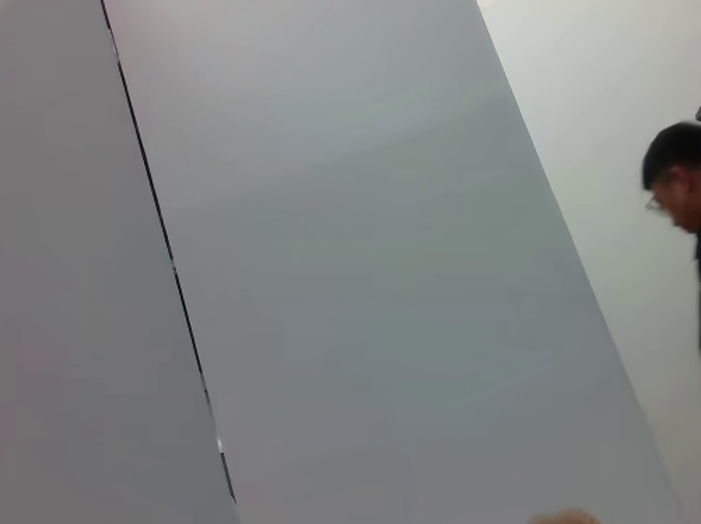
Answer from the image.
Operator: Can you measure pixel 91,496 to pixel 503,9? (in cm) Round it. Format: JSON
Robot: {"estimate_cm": 284}
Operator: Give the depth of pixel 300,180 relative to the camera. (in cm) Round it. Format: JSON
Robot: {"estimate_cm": 91}
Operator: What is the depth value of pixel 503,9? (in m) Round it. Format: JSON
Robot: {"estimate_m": 3.18}
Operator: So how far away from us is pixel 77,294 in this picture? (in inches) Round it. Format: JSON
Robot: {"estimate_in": 31}
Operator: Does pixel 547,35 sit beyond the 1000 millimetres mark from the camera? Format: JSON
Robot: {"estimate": true}
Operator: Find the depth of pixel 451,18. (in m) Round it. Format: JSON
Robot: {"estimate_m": 0.87}
